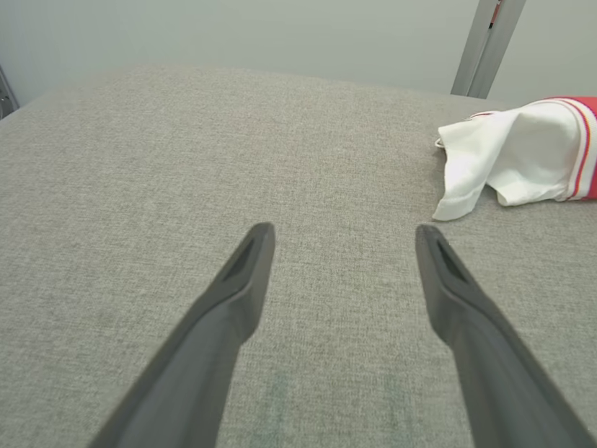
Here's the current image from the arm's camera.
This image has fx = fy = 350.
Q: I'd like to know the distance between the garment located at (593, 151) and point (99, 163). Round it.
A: Approximately 33 centimetres
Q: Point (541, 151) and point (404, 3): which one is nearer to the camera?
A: Point (541, 151)
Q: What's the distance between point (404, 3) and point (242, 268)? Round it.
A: Approximately 66 centimetres
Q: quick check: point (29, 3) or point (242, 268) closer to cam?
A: Point (242, 268)
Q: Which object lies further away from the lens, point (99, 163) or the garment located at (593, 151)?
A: Point (99, 163)
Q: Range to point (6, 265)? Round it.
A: Approximately 19 centimetres
